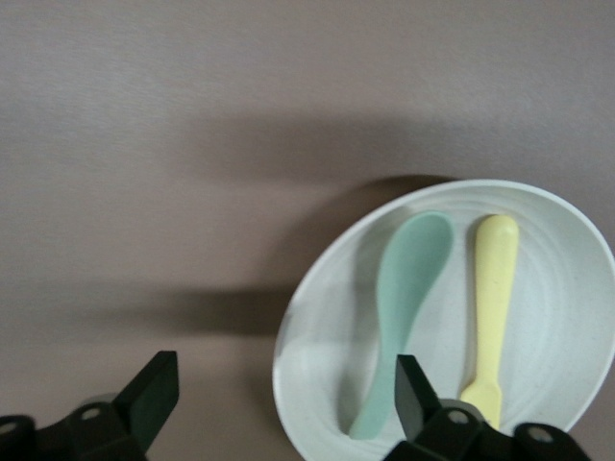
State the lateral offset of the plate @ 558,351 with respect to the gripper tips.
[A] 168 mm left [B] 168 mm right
[B]
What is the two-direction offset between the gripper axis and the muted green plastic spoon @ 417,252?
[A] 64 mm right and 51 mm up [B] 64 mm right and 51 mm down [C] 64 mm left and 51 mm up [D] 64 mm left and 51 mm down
[A]
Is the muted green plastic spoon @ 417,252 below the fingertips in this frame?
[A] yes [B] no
[B]
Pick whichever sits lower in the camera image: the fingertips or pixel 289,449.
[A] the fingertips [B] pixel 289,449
[B]
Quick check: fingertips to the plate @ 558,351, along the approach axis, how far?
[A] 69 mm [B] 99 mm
[A]
